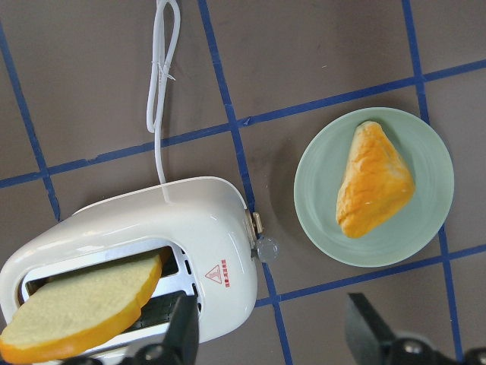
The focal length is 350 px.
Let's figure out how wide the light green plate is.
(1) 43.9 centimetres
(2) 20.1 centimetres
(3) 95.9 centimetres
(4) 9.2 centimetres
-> (2) 20.1 centimetres
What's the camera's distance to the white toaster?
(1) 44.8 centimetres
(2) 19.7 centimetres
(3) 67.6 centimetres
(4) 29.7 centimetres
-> (4) 29.7 centimetres
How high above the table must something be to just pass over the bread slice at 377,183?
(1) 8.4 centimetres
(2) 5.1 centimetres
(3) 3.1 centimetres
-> (2) 5.1 centimetres
